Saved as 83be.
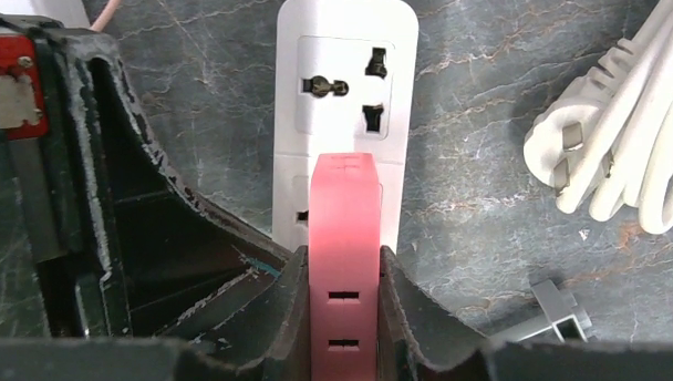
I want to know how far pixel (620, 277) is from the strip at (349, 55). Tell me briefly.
About 6.0 in apart.

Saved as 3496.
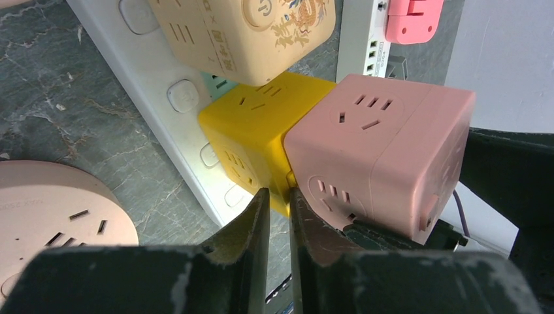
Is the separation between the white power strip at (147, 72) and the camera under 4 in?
No

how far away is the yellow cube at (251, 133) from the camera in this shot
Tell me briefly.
Looks like 5.2 in.

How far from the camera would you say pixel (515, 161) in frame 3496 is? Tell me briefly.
About 5.0 in.

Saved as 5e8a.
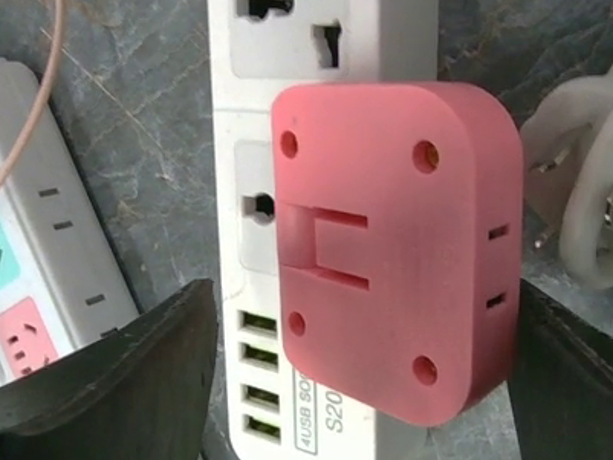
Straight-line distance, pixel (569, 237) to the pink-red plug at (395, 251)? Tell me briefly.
Just about 1.3 in.

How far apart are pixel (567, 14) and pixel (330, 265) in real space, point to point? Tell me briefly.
Straight line: 3.1 in.

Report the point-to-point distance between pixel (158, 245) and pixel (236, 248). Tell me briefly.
approx 3.1 in

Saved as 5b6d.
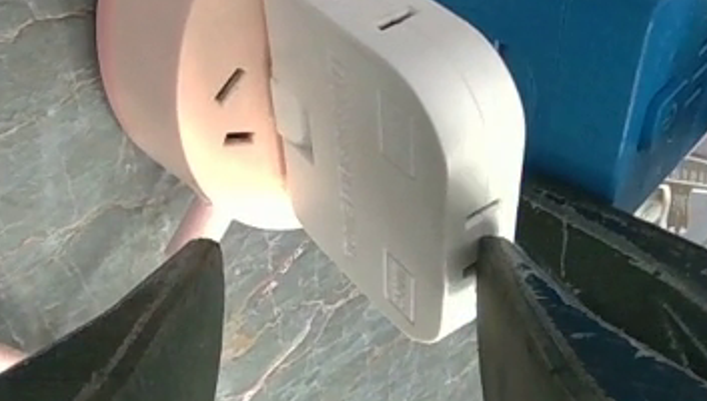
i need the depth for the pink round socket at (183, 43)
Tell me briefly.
Around 6.0 in.

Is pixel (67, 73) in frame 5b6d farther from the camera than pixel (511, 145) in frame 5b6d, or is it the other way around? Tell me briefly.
Pixel (67, 73) in frame 5b6d is further.

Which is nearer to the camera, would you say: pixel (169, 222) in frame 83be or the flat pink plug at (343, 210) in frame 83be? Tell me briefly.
The flat pink plug at (343, 210) in frame 83be, it seems.

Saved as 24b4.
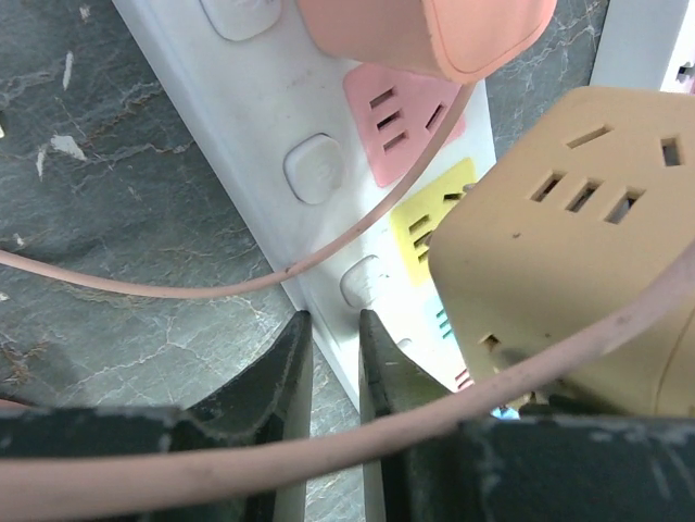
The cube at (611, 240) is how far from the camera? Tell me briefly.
Around 2.7 in.

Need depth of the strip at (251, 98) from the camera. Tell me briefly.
The depth is 3.9 in.

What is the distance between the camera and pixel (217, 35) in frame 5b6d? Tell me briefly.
I'd say 6.1 in.

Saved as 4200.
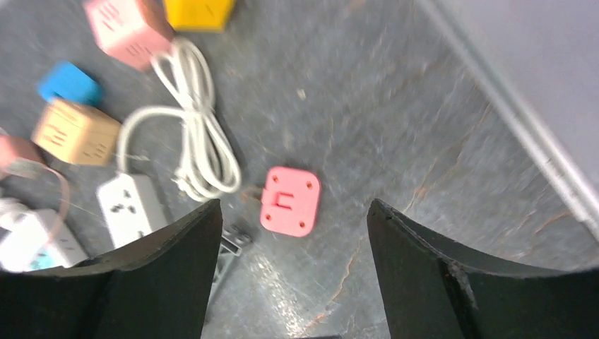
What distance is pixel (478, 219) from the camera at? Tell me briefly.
Around 11.1 in.

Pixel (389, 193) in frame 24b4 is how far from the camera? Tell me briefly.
That's 5.1 in.

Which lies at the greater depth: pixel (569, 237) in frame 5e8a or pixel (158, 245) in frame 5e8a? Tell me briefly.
Pixel (158, 245) in frame 5e8a sits farther back.

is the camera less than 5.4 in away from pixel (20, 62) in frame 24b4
Yes

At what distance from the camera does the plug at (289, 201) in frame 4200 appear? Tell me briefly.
The plug at (289, 201) in frame 4200 sits about 12.1 in away.

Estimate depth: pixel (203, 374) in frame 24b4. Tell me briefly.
That's 6.4 in.

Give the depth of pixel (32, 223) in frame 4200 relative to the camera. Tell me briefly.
I'd say 14.3 in.

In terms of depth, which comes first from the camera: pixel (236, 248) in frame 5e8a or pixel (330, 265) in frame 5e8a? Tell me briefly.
pixel (330, 265) in frame 5e8a

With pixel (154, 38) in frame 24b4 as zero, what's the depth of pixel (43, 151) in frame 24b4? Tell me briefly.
It's 0.9 in deeper.

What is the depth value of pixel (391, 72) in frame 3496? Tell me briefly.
Estimated at 13.1 in.

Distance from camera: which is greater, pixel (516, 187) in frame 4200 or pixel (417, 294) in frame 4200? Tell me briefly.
Pixel (516, 187) in frame 4200 is the farther one.

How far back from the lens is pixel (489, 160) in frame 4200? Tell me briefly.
The camera is 11.1 in from pixel (489, 160) in frame 4200.

